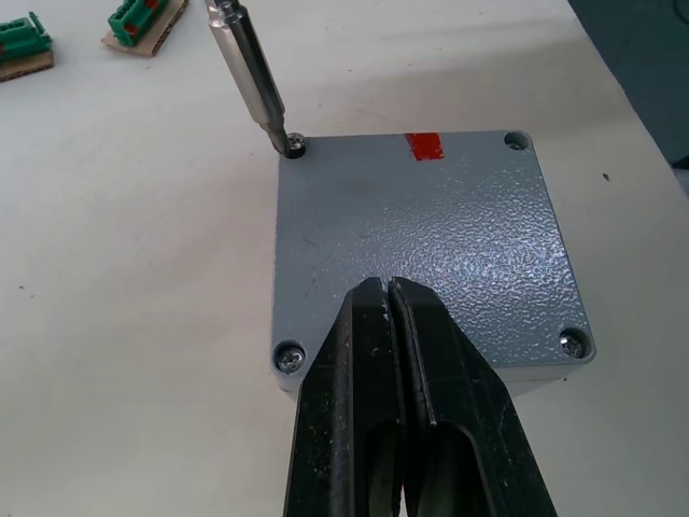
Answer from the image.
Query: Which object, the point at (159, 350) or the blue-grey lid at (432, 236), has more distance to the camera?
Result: The point at (159, 350).
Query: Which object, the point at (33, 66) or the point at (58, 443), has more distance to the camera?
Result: The point at (33, 66).
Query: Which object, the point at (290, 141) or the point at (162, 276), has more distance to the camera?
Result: The point at (162, 276).
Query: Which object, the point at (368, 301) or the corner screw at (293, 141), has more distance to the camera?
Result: The corner screw at (293, 141).
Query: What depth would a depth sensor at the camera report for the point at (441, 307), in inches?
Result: 3.3 inches.
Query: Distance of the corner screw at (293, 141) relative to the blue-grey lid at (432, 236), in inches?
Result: 1.9 inches.
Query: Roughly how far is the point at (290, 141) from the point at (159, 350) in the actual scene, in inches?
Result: 3.4 inches.
